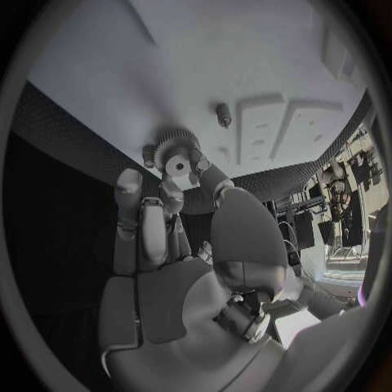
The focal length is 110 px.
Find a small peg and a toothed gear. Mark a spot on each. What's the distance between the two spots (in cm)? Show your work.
Small peg: pixel (221, 112), depth ≈ 9.2 cm
Toothed gear: pixel (174, 150), depth ≈ 12.2 cm
Gap in the image plane ≈ 5.3 cm
Depth gap = 12.2 − 9.2 = 3.0 cm
Total distance = √(gap in the image plane² + depth gap²) = √(5.3² + 3.0²) = 6.1 cm
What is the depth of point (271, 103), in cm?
7.9
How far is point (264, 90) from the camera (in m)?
0.074
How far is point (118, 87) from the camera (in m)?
0.065
